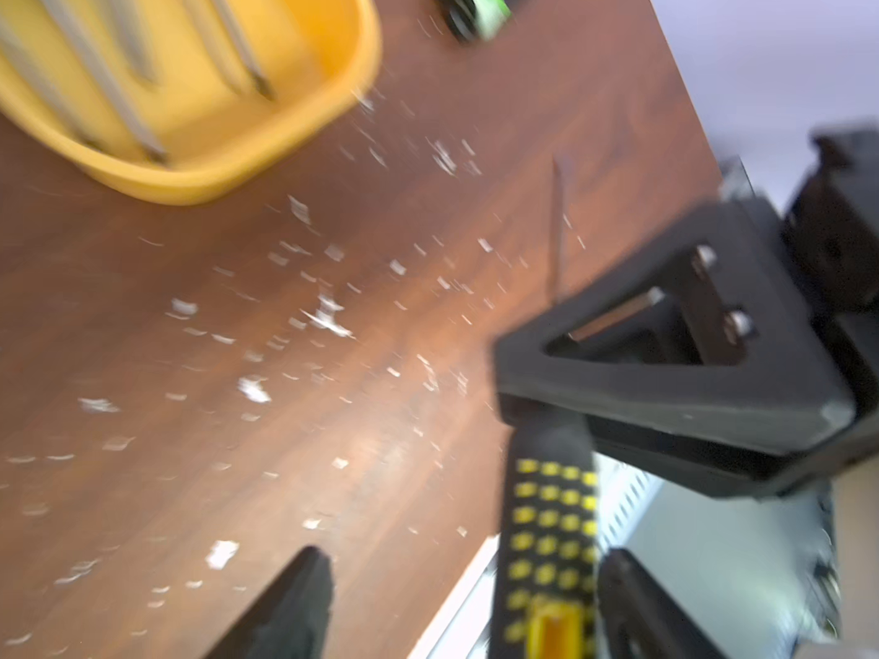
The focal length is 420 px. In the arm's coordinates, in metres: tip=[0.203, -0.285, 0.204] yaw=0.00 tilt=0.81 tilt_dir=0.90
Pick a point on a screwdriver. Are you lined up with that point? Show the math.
Screwdriver: at (553, 520)
Going straight down, the gripper lands at: (290, 446)
Offset right in the image ≈ 0.019 m
Offset up in the image ≈ 0.006 m (measured parallel to the ground, though from here the point appears below the landing spot)
Image right, in the arm's axes = (cos(yaw), sin(yaw)) = (cos(0.00), sin(0.00)) = (1.000, 0.000)
Image up, in the arm's axes = (-sin(yaw), cos(yaw)) = (0.000, 1.000)
Move = offset right × image right + offset up × image up = 0.019 × (1.000, 0.000) + 0.006 × (0.000, 1.000) = (0.019, 0.006) m
Target = tip + move = (0.203, -0.285) + (0.019, 0.006) = (0.222, -0.279) m
Distance to move = √(0.019² + 0.006²) = 0.01992 m
Lined up (within 0.02 m)? 0.01992 < 0.02, so yes
